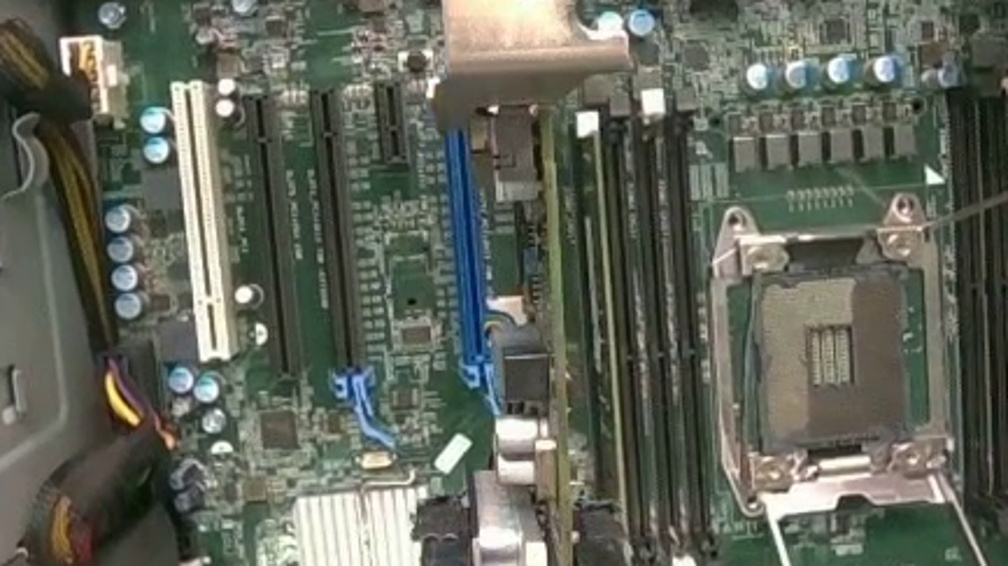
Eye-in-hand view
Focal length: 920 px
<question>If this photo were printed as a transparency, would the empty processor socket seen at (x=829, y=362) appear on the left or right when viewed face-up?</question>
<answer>right</answer>
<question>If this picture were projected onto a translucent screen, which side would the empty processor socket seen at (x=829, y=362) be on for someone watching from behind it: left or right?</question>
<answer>left</answer>
